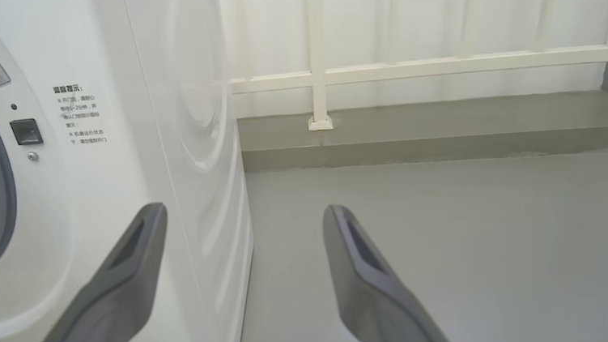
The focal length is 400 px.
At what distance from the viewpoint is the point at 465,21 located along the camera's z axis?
3.348ft

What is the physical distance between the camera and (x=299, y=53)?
3.390 ft

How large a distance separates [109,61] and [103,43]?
0.041ft

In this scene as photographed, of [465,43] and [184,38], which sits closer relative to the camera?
[184,38]

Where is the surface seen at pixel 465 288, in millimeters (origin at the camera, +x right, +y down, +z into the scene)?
(267, 195, 725)

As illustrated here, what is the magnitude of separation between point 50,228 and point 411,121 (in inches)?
38.72

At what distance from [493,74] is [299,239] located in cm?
73.4

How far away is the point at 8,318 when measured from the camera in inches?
15.21

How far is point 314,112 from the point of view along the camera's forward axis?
3.640 ft

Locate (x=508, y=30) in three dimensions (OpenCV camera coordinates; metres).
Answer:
(0.499, -0.348, 1.044)

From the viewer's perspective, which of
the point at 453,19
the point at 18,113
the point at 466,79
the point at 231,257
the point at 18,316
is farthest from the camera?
the point at 466,79

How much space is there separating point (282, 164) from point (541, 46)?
2.307ft

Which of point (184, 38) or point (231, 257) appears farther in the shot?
point (231, 257)

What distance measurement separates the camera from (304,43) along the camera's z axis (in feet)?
3.347

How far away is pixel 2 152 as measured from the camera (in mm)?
292

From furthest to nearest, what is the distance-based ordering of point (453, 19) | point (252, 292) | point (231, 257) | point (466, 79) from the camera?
point (466, 79) → point (453, 19) → point (252, 292) → point (231, 257)

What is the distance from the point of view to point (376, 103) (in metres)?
1.198

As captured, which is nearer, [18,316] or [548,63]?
[18,316]

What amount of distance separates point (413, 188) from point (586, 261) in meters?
0.340

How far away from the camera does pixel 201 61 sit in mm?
457

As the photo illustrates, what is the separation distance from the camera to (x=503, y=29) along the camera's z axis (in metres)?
1.041

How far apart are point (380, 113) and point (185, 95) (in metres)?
0.878

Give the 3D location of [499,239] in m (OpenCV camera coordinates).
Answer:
(0.365, 0.128, 0.821)
